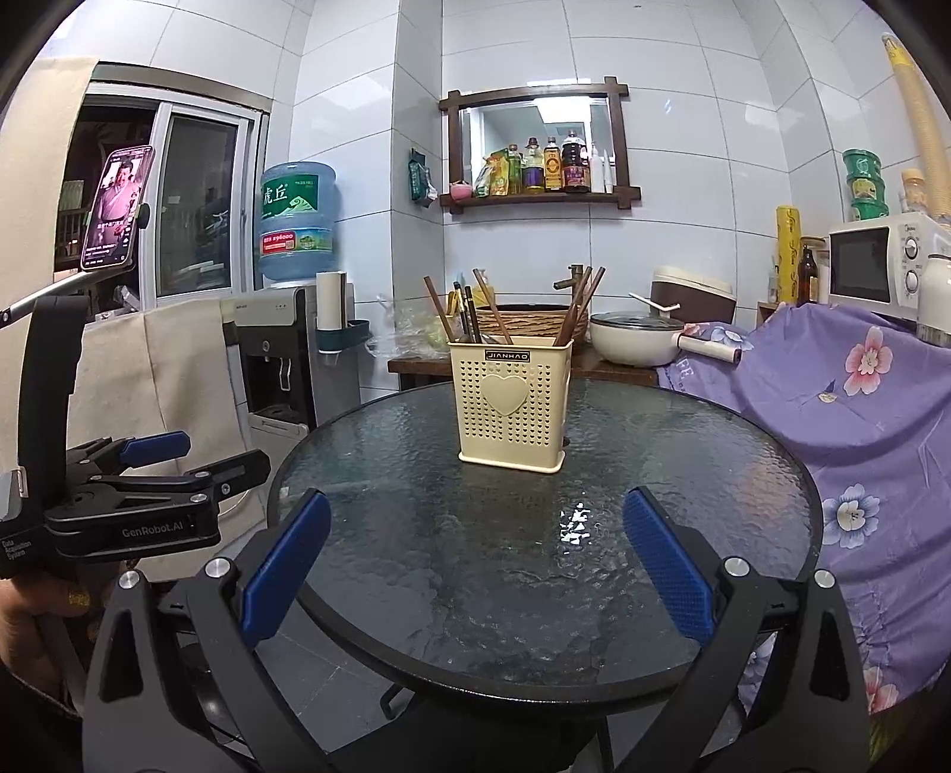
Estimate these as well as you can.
<question>Checking: how far is the cream perforated utensil holder located at (x=513, y=405) from the pot located at (x=636, y=339)? Reply in plain English.</question>
<answer>Roughly 608 mm.</answer>
<question>Say the depth of the cream perforated utensil holder. Reply in plain English.</question>
<answer>Roughly 428 mm from the viewpoint.</answer>
<question>the cream perforated utensil holder how wide
Reply in plain English.</question>
<answer>The cream perforated utensil holder: about 135 mm.</answer>
<question>Along the viewing direction, how far away is the pot? Reply in plain English.</question>
<answer>885 mm, roughly.</answer>
